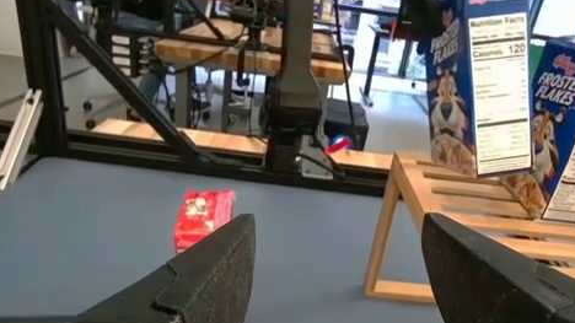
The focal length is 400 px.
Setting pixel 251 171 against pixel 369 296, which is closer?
pixel 369 296

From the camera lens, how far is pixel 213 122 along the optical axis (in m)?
2.862

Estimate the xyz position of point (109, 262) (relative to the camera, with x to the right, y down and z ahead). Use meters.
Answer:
(-0.193, 0.110, 0.445)

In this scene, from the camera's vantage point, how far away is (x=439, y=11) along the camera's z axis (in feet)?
0.903

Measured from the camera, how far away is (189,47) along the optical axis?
160.0 cm

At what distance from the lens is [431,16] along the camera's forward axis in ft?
0.913

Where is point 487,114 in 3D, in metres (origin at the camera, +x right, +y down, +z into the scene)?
(0.125, -0.029, 0.243)

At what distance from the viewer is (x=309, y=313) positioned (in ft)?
1.335

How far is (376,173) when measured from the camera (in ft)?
2.269

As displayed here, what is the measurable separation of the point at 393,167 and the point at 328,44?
1.706m

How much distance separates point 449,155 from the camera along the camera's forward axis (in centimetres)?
28.1

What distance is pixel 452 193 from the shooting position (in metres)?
0.315

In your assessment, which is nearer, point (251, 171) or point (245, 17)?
point (251, 171)

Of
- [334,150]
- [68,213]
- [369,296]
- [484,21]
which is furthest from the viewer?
[334,150]

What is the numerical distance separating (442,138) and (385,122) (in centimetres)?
340.3

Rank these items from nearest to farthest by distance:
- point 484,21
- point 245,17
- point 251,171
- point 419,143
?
point 484,21, point 251,171, point 245,17, point 419,143

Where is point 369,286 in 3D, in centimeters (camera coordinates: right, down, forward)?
(9.0, 13.7, 43.3)

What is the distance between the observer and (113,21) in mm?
1661

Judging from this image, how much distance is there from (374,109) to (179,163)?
345.3 cm

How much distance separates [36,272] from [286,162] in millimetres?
359

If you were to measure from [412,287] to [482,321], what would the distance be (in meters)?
0.399

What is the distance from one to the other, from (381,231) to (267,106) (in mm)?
286

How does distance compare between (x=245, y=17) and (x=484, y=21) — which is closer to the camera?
(x=484, y=21)
